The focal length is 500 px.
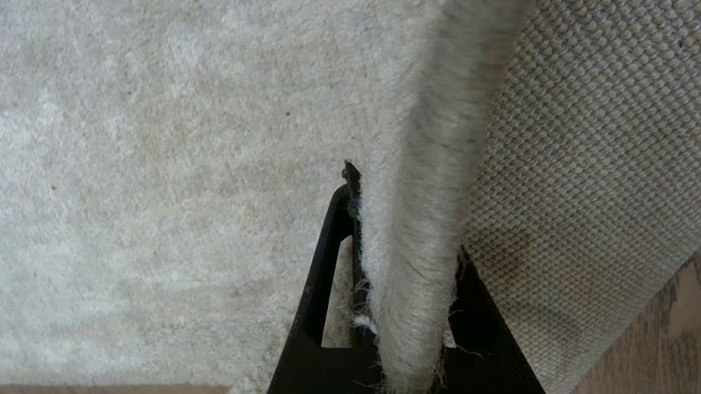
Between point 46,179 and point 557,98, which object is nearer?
point 557,98

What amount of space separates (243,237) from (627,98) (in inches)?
9.38

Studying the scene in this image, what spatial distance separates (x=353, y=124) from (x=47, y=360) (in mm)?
384

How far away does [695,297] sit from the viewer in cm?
33.3

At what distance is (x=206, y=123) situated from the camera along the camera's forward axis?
29.0 centimetres

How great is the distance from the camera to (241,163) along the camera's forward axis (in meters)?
0.30

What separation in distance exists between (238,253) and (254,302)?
0.04 m

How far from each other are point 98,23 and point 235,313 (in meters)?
0.21

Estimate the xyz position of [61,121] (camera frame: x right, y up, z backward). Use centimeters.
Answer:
(-17.7, 4.7, -30.7)

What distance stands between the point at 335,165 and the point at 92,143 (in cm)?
15.6

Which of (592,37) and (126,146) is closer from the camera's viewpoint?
(592,37)

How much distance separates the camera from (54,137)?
31.6 cm

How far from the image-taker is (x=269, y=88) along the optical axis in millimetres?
272

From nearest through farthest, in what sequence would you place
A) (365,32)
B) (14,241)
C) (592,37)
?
(592,37), (365,32), (14,241)

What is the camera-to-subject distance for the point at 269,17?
251mm

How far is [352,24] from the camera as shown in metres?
0.25

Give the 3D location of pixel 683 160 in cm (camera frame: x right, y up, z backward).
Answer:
(11.8, 1.3, -17.6)

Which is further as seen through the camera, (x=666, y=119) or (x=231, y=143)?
(x=231, y=143)

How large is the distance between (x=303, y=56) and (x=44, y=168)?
20.0 centimetres

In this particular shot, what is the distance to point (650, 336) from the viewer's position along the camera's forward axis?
35.7cm

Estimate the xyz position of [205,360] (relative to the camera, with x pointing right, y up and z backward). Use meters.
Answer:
(-0.118, -0.135, -0.404)

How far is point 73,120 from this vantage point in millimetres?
306

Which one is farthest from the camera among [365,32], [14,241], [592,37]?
[14,241]
